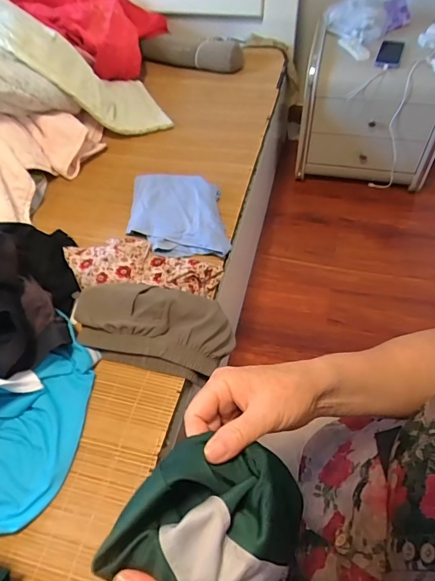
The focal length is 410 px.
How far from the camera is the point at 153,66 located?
144.3 cm

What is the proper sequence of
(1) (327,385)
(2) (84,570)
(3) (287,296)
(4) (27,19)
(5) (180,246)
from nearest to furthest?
1. (1) (327,385)
2. (2) (84,570)
3. (5) (180,246)
4. (4) (27,19)
5. (3) (287,296)

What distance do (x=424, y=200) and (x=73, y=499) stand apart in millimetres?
1627

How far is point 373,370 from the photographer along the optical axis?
14.87 inches

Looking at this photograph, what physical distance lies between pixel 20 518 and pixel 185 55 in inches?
59.48

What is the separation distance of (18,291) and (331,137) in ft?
4.139

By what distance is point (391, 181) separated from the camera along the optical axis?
1.674m

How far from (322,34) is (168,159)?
0.927 metres

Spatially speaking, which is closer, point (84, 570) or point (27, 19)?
point (84, 570)

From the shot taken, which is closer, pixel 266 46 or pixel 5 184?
pixel 5 184

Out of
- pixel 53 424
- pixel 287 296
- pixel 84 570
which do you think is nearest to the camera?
pixel 84 570

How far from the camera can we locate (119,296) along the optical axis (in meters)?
0.781

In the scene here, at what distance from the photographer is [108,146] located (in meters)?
1.206

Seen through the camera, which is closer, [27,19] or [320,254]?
[27,19]

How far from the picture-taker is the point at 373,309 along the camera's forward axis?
135.3cm

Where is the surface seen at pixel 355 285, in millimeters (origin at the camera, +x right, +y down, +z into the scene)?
(480, -16, 1419)

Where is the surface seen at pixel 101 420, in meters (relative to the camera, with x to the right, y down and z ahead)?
(-0.206, 0.230, 0.719)

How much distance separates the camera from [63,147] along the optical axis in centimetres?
112.4

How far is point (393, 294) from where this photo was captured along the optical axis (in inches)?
54.61

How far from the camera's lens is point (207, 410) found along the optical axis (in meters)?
0.327

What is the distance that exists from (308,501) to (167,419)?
0.284 m

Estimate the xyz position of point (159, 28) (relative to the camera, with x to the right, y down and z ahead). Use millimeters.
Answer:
(-207, -942, 1465)

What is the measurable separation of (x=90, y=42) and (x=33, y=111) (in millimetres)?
340
